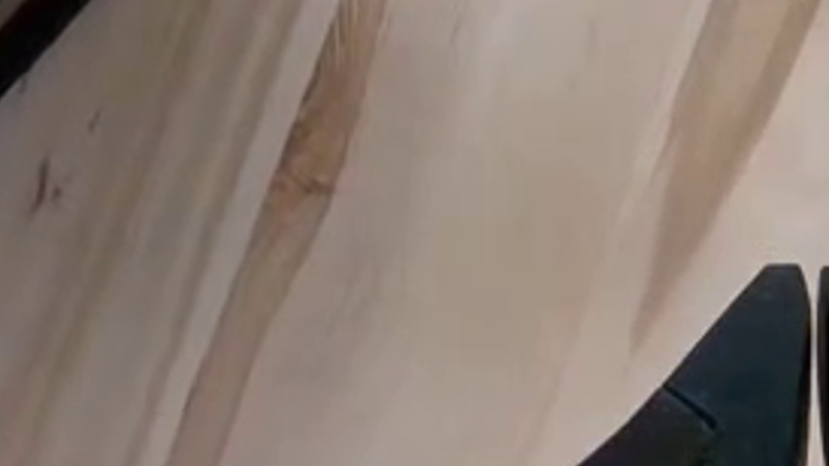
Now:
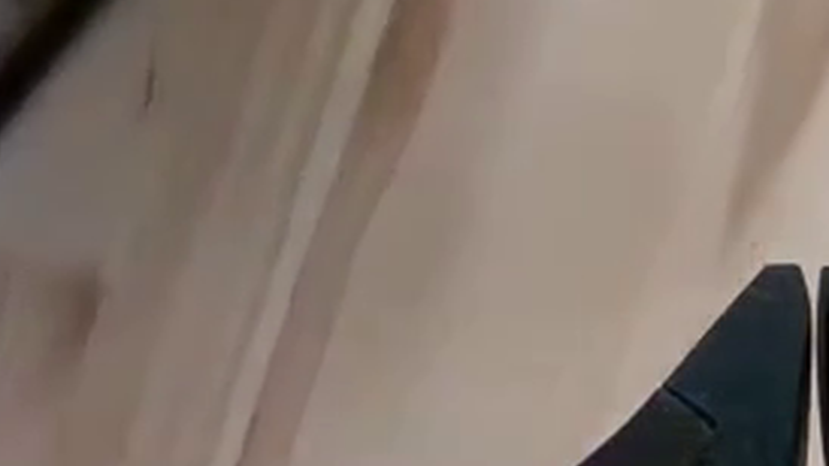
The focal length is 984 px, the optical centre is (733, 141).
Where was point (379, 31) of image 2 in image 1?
[289, 123]
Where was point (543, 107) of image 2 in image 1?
[456, 199]
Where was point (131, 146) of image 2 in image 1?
[23, 242]
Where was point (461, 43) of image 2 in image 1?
[373, 135]
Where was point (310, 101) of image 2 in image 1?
[215, 194]
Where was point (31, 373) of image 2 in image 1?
out of view
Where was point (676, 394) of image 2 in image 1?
on the gripper
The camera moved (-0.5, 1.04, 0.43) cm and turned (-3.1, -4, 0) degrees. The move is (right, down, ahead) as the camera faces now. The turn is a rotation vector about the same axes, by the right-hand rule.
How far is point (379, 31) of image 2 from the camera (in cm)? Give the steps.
In image 1: (289, 123)
Lens distortion: small
Corrected for the turn = (289, 123) rotated by (3.1, 4, 0) degrees = (368, 71)
Shift in y = 71 − 31 = 40 px
Pixels from centre = 71 − 141 = -70 px
Depth = (focal length × move down − pixels from centre × move ahead) ÷ shift = (984 × 1.04 − (-70) × 0.43) ÷ 40 = (1023.36 − (-30.1)) ÷ 40 = 1053.46 ÷ 40 = 26.3 cm
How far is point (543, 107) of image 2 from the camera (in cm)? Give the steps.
In image 1: (456, 199)
Lens distortion: small
Corrected for the turn = (456, 199) rotated by (3.1, 4, 0) degrees = (529, 145)
Shift in y = 145 − 107 = 38 px
Pixels from centre = 145 − 141 = 4 px
Depth = (focal length × move down − pixels from centre × move ahead) ÷ shift = (984 × 1.04 − 4 × 0.43) ÷ 38 = (1023.36 − 1.72) ÷ 38 = 1021.64 ÷ 38 = 26.9 cm
